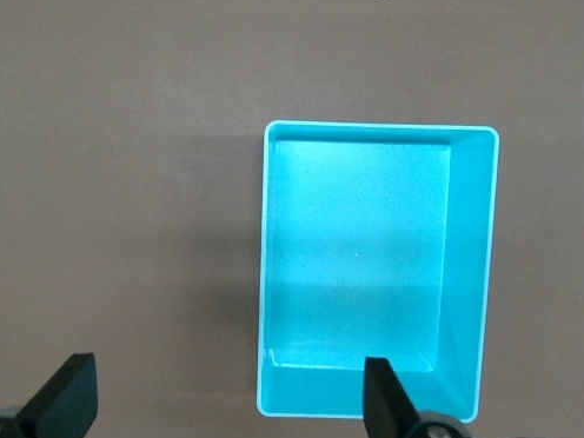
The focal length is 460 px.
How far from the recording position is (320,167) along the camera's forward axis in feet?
1.87

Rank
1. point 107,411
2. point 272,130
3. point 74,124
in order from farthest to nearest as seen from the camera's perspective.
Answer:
1. point 107,411
2. point 74,124
3. point 272,130

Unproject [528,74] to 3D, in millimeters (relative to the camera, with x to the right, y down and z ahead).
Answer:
(290, -178, 570)

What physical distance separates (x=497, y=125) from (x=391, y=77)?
145 millimetres

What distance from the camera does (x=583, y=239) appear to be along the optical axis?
597 mm

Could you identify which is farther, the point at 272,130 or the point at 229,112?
the point at 229,112

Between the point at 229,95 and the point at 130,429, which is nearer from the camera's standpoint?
the point at 229,95

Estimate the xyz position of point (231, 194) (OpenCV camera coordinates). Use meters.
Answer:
(-0.077, -0.031, 0.571)

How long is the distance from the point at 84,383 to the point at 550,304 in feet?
2.01

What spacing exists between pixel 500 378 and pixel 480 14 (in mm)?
462

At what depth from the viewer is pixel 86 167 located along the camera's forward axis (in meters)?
0.56

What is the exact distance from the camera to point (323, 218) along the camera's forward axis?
0.58 meters

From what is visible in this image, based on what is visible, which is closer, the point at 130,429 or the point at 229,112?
the point at 229,112

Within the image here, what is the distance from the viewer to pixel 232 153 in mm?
565

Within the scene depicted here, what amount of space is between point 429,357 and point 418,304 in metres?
0.07

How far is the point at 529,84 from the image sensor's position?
572mm

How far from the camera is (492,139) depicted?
0.48 meters

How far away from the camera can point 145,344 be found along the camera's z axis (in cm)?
58.8

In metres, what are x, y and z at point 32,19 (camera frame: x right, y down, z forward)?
(-0.322, -0.248, 0.535)

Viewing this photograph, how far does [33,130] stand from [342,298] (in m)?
0.45

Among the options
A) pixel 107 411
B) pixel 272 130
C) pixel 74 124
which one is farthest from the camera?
pixel 107 411

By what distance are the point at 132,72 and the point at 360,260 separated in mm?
371

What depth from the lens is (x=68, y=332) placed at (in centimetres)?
58.2
